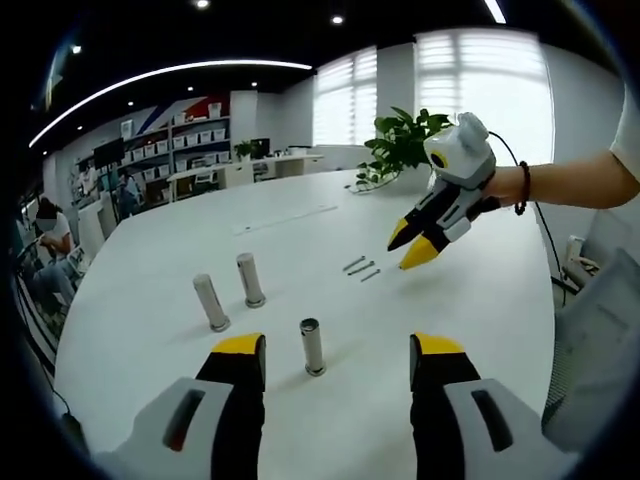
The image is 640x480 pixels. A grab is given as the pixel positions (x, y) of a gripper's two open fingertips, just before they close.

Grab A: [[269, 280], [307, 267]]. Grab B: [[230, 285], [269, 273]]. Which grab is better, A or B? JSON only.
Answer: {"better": "B", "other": "misses"}

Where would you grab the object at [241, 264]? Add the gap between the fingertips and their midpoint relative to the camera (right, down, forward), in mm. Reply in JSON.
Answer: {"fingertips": [[233, 284], [267, 276]], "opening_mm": 41, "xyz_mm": [-96, 42, 229]}

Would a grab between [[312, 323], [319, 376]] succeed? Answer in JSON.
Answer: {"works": true}

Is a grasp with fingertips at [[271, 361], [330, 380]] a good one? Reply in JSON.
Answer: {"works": false, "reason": "misses"}

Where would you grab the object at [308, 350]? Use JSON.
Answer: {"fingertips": [[286, 339], [340, 356]]}

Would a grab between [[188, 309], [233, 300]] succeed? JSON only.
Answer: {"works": true}

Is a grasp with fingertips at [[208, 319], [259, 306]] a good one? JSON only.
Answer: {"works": false, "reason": "misses"}

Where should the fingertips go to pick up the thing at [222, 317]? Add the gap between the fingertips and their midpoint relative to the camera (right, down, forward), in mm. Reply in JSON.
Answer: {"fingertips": [[193, 309], [227, 295]], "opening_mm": 42, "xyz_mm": [-130, 62, 189]}

